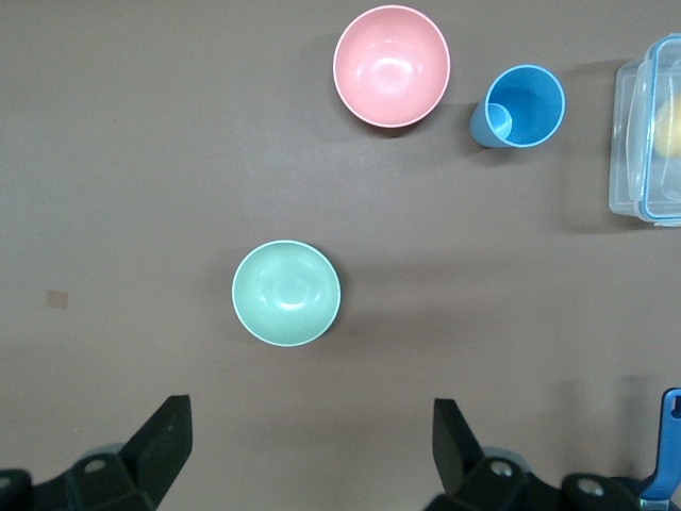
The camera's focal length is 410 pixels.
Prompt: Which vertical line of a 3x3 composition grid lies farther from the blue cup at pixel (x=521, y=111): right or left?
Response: Left.

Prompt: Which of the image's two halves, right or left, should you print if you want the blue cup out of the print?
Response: Left.

